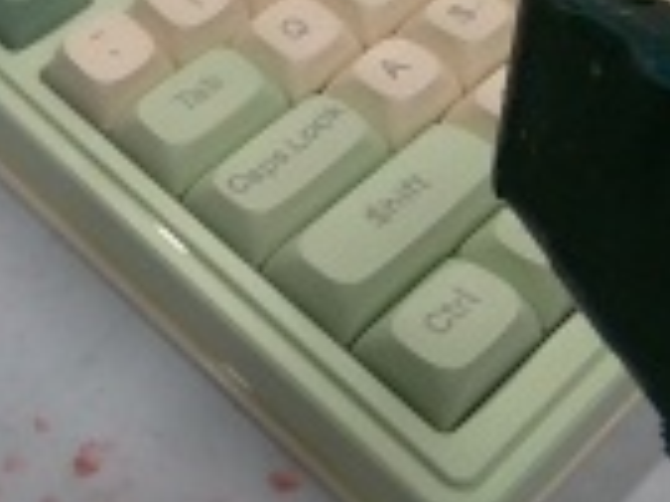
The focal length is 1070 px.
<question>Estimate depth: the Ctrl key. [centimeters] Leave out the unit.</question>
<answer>16.2</answer>
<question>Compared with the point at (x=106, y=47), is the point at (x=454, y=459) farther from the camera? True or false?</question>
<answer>False.</answer>
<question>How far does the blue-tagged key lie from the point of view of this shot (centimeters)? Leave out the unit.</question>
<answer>Not in frame.</answer>
